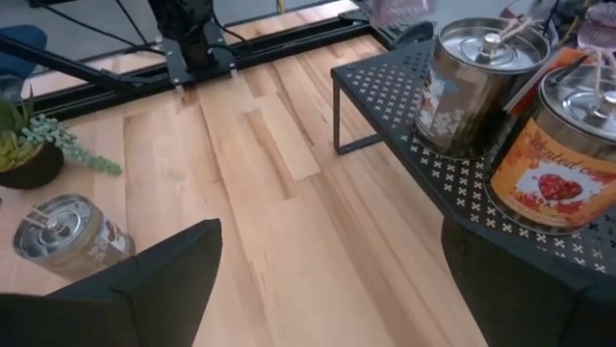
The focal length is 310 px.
> Could you work out how far sideways the hand has to go to line up with the tin near (67, 237)?
A: 24.9 centimeters right B: 24.9 centimeters left
B
> Homework: in the wrist camera image, how far above or below the gripper axis is the tin near (67, 237)?
A: 11.1 centimeters down B: 11.1 centimeters up
A
> In this picture, the orange label near (552, 183) is left of the gripper or right?
A: right B: left
A
